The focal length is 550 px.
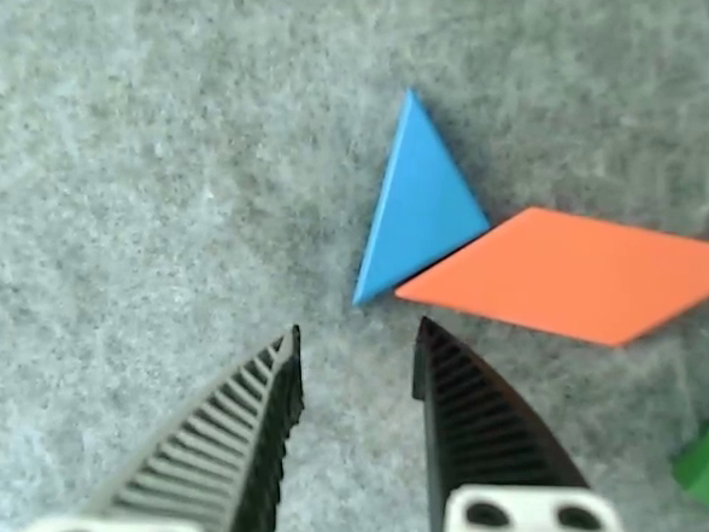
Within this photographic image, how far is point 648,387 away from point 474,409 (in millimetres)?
55

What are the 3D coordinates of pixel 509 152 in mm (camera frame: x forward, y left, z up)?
(119, -34, 25)

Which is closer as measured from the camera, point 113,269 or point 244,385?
point 244,385

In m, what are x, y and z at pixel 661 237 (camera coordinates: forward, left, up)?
(0.111, -0.061, 0.006)

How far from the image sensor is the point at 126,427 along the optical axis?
0.14 m

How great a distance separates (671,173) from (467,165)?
0.04 m

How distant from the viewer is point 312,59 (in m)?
0.12

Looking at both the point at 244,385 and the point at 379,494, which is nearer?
the point at 244,385

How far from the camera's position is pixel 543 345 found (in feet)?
0.41

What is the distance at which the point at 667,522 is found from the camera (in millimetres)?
134

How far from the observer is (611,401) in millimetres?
127

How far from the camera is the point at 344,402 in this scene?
133 mm

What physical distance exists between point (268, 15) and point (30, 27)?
52 millimetres

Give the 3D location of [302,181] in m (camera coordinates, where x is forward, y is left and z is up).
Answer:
(0.123, 0.012, 0.019)

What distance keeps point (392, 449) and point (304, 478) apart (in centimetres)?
2.4

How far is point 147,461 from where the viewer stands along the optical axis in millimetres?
85

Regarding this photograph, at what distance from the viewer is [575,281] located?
113 mm

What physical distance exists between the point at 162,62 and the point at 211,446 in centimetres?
8.2

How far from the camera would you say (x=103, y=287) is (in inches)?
5.16

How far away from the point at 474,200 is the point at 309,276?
0.04 metres
